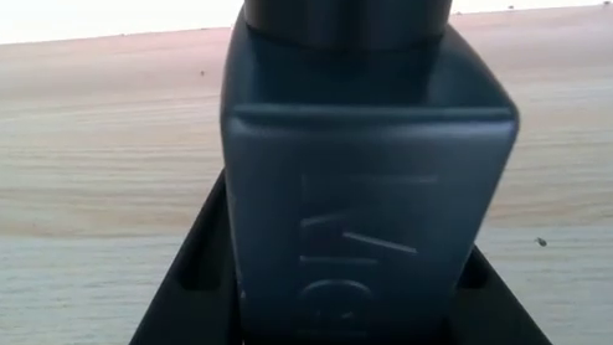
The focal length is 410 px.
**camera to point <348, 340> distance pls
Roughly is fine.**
around 7 cm

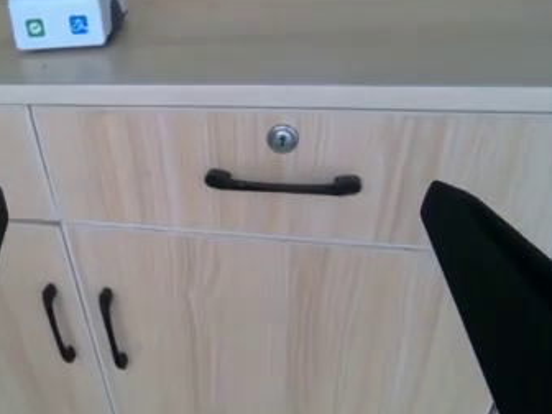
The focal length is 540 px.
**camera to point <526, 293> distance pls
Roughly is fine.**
around 10 cm

